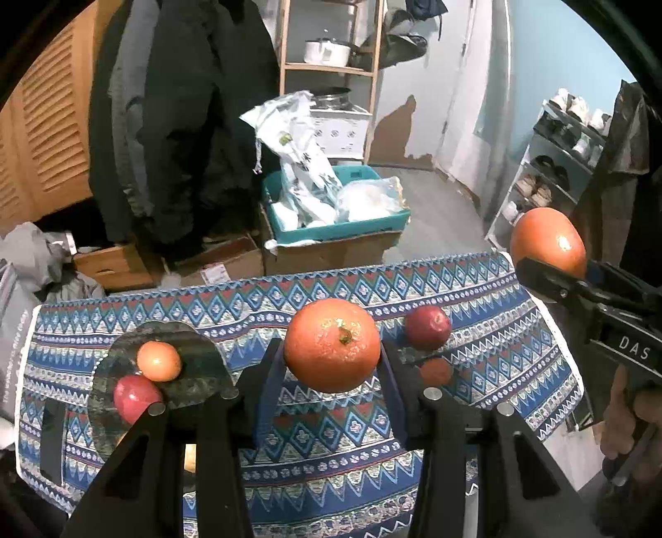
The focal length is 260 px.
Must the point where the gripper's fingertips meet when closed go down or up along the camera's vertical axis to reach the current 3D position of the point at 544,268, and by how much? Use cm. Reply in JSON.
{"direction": "up", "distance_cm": 4.1}

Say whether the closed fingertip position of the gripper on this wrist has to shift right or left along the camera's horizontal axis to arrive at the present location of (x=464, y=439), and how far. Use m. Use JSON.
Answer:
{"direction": "right", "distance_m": 0.036}

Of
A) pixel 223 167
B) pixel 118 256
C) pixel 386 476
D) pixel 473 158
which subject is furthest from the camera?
pixel 473 158

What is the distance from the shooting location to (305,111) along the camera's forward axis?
55.0 centimetres

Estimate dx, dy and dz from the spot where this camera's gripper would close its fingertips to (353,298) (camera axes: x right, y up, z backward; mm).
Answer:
(39, 4, -280)

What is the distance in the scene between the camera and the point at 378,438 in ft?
0.892

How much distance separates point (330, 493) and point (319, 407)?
0.369 feet

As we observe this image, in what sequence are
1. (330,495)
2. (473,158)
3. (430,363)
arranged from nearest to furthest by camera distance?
(330,495), (430,363), (473,158)

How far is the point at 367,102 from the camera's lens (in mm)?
759

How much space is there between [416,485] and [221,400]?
293 mm

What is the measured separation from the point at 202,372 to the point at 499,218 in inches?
56.71

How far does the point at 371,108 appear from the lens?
2.189ft

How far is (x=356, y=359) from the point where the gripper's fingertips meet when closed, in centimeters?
3.3

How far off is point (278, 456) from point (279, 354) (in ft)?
0.680

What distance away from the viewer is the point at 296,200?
0.601 m

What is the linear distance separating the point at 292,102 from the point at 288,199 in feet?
0.818

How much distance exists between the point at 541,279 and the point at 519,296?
449 millimetres

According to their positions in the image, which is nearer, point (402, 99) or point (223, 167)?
point (223, 167)

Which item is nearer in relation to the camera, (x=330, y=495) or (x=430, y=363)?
(x=330, y=495)

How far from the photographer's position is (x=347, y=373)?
9.9 cm

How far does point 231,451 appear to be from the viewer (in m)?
0.050

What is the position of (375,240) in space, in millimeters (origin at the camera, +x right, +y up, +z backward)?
(121, 101, -658)

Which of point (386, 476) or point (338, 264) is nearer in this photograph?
point (386, 476)

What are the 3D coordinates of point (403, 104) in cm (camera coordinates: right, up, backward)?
(49.8, 117.2, -136.3)

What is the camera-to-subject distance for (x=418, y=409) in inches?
2.71

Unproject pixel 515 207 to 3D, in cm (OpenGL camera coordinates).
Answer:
(94.5, 36.5, -99.7)

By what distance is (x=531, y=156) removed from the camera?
0.814 m
